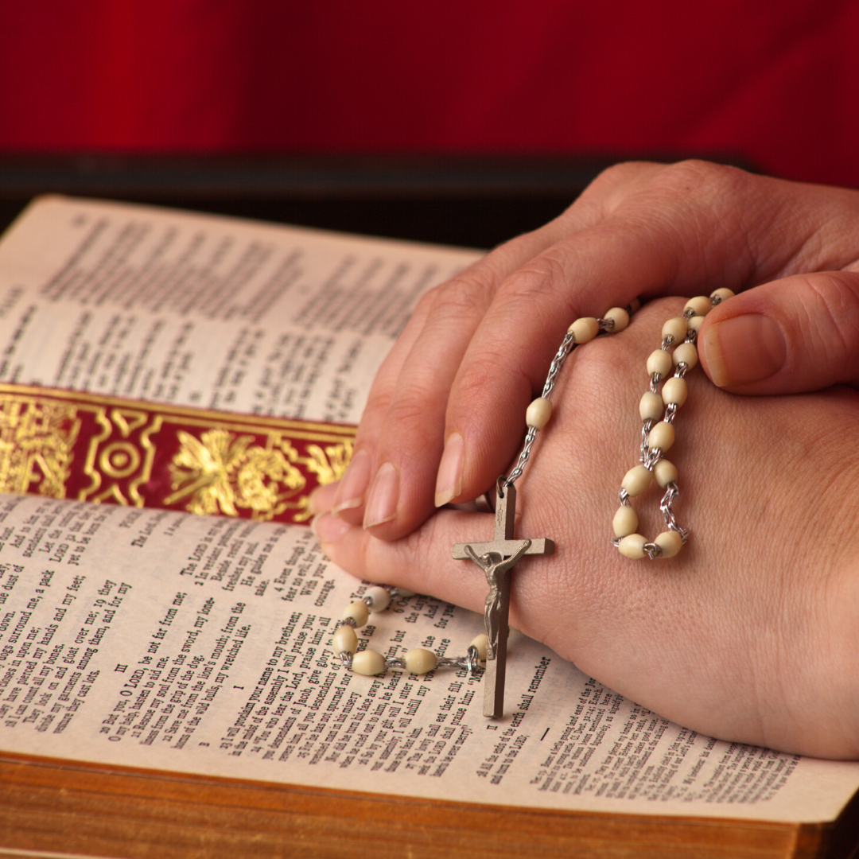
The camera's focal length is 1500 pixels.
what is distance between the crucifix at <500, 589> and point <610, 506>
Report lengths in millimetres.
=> 28
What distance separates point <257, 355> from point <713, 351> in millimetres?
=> 150
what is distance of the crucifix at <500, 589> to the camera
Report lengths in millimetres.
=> 303
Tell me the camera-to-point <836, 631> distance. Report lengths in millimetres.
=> 284
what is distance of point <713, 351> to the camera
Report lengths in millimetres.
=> 303
